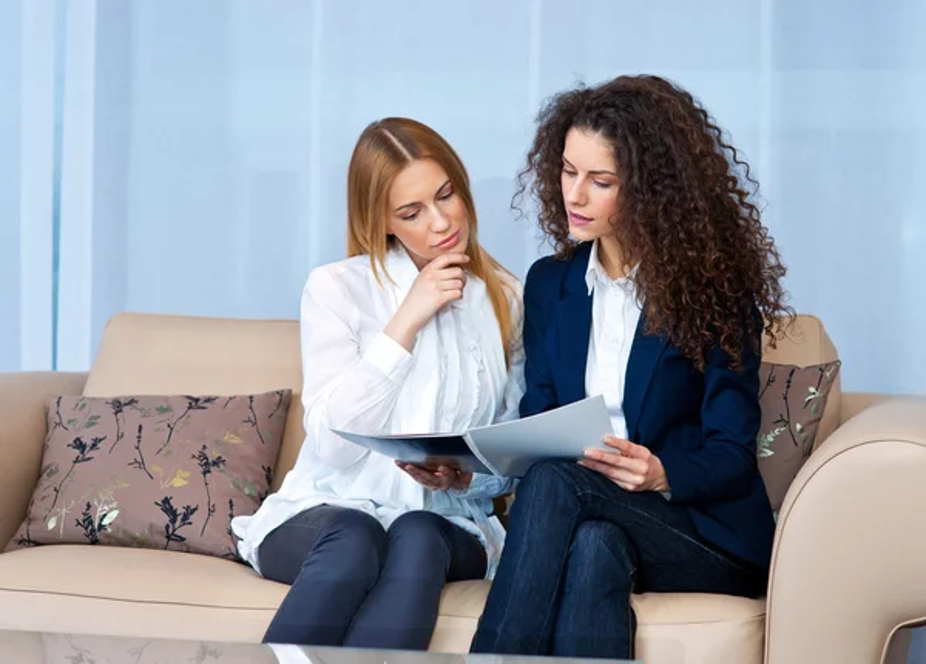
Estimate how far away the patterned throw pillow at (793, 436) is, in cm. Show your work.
Endpoints: (826, 362), (775, 514)
Actual size ≈ 28.1 cm
Size in pixels = √((826 - 775)² + (514 - 362)²) = 160 px
Focal length ≈ 3040 px
Depth = focal length · actual size / size in pixels = 3040 · 28.1 / 160 = 533.9 cm
